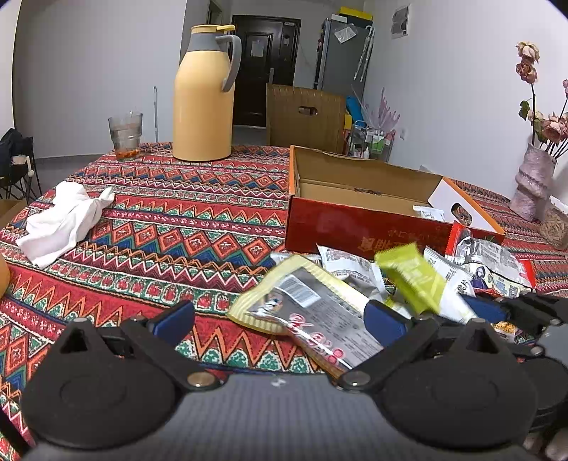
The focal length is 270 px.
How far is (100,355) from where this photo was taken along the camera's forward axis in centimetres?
5.9

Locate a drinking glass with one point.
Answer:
(125, 135)

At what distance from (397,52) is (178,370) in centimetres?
256.0

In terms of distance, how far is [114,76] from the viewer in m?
2.035

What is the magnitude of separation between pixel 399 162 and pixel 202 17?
2.747 metres

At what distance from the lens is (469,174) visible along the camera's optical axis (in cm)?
104.8

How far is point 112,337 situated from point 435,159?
1693 millimetres

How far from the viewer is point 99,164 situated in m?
0.498

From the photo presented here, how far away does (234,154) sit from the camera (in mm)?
608

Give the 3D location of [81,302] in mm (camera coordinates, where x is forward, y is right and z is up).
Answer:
(200, -194, -64)

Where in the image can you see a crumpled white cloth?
[64, 220]

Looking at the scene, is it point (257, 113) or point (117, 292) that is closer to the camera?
point (117, 292)

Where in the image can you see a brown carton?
(305, 117)

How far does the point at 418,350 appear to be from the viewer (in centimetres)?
7.2

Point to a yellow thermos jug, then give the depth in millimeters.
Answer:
(204, 99), 473 millimeters

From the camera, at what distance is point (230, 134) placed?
1.860 feet

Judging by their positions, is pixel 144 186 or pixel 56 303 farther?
pixel 144 186

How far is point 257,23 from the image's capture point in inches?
135.40

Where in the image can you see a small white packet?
[430, 213]

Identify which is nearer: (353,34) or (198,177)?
(198,177)

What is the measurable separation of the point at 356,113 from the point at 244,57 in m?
2.715

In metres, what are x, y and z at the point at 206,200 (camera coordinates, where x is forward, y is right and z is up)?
(0.396, -0.114, 0.057)

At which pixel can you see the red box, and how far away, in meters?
(355, 227), 0.288 meters
